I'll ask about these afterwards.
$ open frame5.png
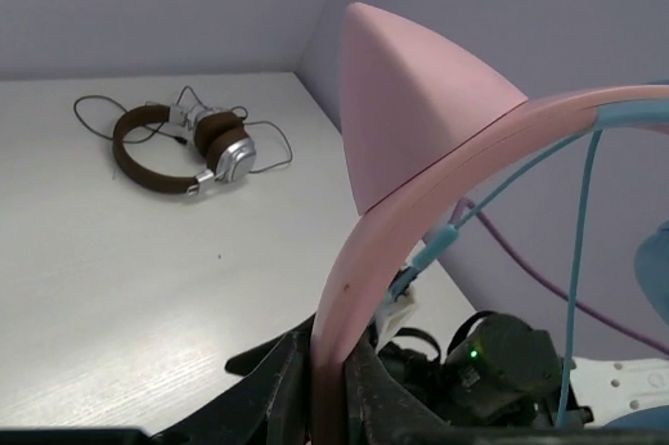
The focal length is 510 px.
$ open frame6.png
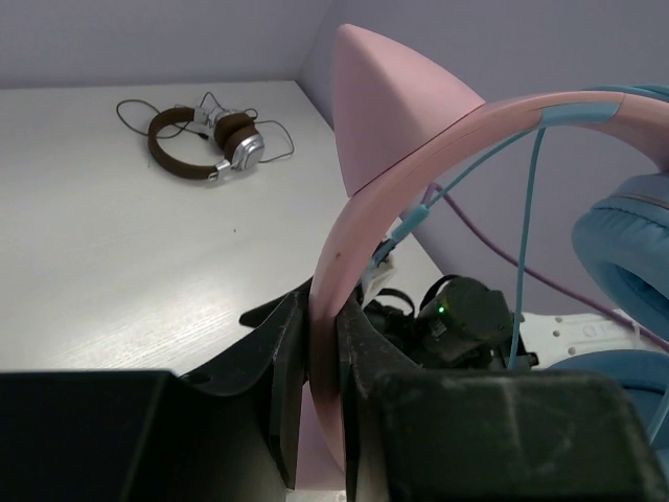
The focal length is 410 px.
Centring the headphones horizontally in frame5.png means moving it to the right.
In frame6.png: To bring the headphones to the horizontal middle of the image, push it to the right.
